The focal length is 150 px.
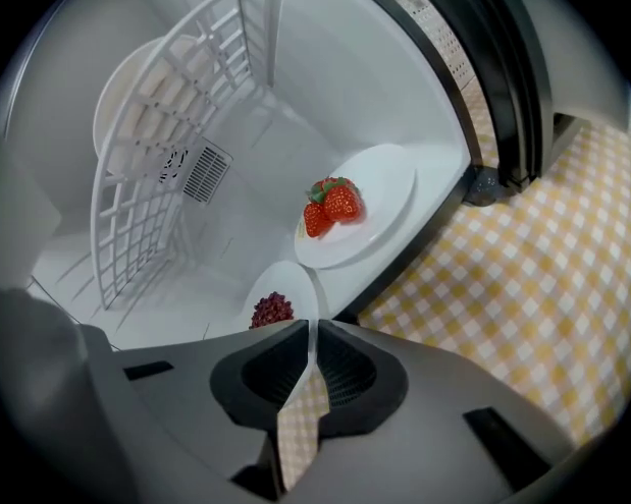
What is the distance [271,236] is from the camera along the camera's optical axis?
0.286 meters

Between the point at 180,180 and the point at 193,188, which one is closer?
the point at 180,180

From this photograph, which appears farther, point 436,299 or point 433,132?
point 436,299

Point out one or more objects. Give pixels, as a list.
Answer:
- yellow checked cloth (526, 294)
- white wire shelf (158, 173)

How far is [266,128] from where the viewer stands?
0.193 m

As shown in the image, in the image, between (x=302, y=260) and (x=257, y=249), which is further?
(x=257, y=249)

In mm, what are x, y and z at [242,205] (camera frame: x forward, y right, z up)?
(245, -128, 81)

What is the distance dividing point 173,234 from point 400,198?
358 mm

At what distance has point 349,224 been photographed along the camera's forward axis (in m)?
0.130

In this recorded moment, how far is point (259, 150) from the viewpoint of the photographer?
20.8cm

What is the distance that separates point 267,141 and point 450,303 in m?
0.303

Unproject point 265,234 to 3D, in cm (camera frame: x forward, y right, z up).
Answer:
(28.1, -9.4, 3.2)

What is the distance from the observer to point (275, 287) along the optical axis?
17.2 centimetres

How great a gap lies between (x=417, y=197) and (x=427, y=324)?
0.101m

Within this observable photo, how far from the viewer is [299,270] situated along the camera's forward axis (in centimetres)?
15.7

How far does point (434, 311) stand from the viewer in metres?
0.104

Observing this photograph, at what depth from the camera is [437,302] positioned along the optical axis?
10.5 cm

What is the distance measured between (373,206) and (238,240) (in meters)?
0.251
